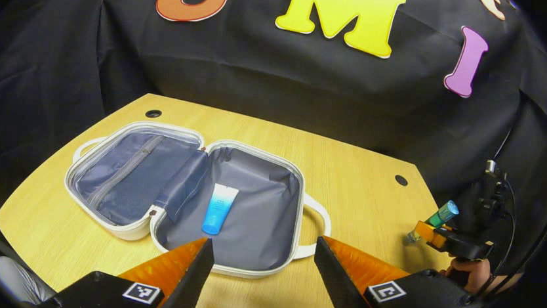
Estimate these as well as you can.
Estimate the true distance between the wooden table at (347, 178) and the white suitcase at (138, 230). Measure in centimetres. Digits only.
51.0
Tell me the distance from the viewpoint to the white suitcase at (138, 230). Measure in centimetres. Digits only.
22.5
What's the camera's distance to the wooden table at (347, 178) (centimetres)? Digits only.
54.8
